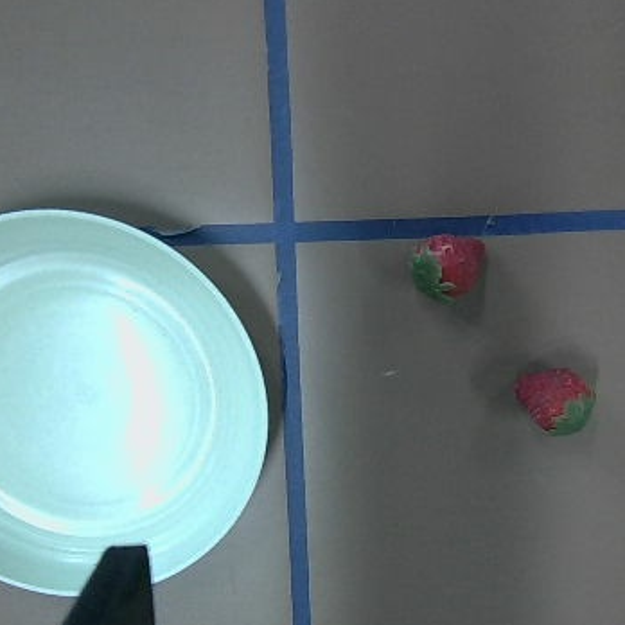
| the strawberry at (x=448, y=261) target offset from the jaw tips | right: 31 millimeters; up: 37 millimeters; forward: 233 millimeters |
| gripper advance to level with the plate at (x=65, y=399) | 262 millimeters |
| the plate at (x=65, y=399) left or right of hand | left |
